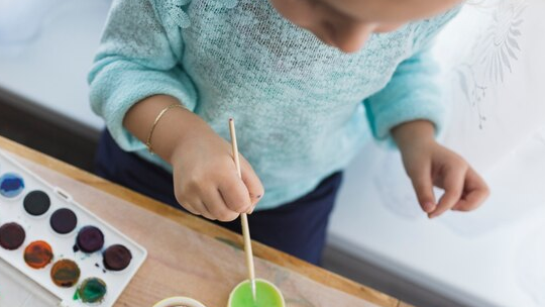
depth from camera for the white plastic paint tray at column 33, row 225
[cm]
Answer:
78 centimetres
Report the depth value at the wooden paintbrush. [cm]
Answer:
73 centimetres
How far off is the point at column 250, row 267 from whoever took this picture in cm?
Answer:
75 centimetres
